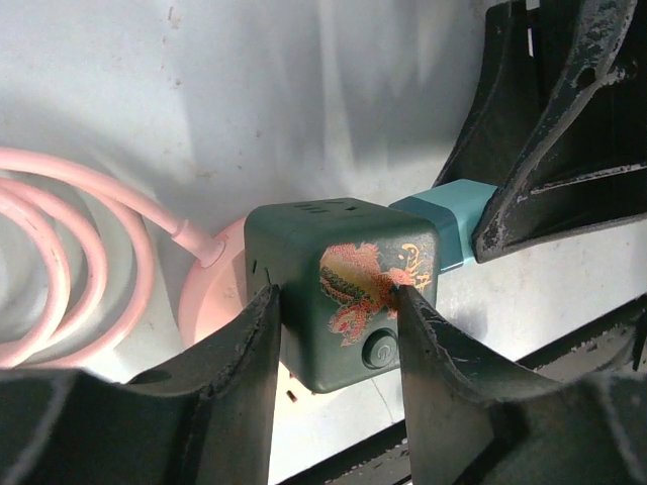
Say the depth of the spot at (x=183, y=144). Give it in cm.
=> 19 centimeters
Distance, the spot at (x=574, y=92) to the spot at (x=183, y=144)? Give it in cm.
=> 16 centimeters
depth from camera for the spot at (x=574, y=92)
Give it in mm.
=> 165 millimeters
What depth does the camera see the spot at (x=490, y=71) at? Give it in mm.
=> 216 millimeters
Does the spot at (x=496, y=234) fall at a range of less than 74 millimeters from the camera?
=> no
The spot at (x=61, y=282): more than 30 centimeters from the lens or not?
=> no
